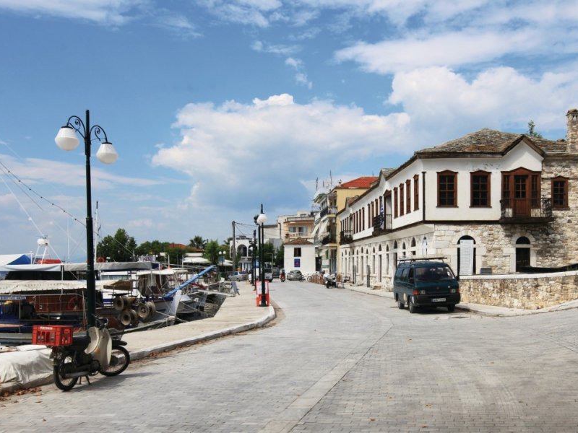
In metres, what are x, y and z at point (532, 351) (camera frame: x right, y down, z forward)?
(4.98, 2.76, 11.89)

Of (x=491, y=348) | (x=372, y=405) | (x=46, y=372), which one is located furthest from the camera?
(x=491, y=348)

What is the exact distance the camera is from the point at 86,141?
12.6 meters

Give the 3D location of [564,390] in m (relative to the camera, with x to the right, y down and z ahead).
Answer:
(3.80, 2.41, 7.99)

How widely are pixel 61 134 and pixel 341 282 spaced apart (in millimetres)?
48622

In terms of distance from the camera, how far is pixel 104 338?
10037 mm

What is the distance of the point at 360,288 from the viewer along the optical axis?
50.8m

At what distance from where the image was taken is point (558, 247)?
34526 mm

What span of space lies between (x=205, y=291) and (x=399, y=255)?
1423 cm

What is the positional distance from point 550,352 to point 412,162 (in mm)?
25600

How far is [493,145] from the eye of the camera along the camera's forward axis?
35615 millimetres

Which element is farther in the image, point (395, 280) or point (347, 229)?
point (347, 229)

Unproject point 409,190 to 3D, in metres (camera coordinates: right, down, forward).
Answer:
(7.90, -1.68, 38.22)

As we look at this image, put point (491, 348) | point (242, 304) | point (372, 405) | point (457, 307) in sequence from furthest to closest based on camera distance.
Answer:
point (242, 304) > point (457, 307) > point (491, 348) > point (372, 405)

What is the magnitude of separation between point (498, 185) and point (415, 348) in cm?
2402

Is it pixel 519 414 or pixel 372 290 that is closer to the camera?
pixel 519 414

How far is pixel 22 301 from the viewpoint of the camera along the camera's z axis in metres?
23.5

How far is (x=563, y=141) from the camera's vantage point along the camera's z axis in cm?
3914

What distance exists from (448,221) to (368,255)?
67.6 ft

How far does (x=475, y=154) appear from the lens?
34201 mm

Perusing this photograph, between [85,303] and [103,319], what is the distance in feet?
43.4

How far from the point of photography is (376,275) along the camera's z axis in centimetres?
5004

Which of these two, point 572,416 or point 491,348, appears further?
point 491,348
